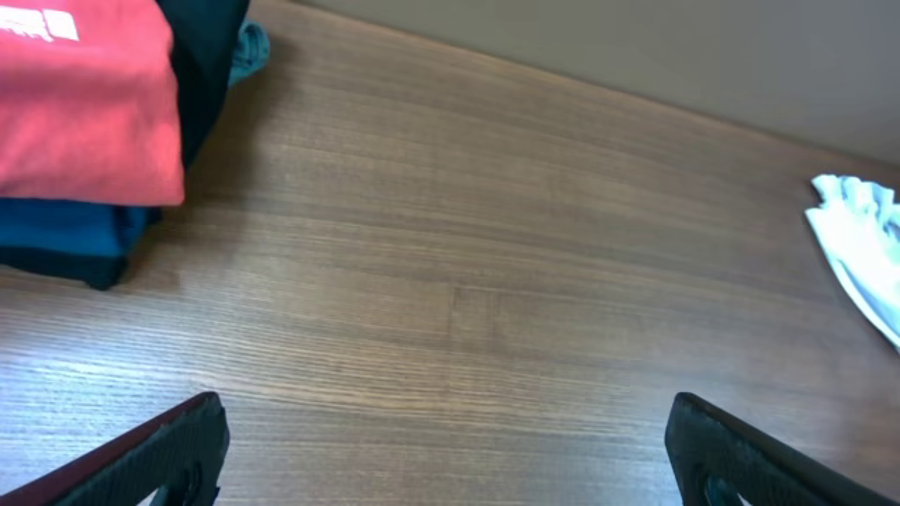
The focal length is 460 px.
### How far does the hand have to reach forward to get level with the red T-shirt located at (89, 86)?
6.7in

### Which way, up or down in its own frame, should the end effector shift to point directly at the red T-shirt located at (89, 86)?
up

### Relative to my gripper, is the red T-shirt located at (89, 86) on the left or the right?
left

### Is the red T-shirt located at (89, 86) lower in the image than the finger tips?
no

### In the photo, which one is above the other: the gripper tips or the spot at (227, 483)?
the gripper tips

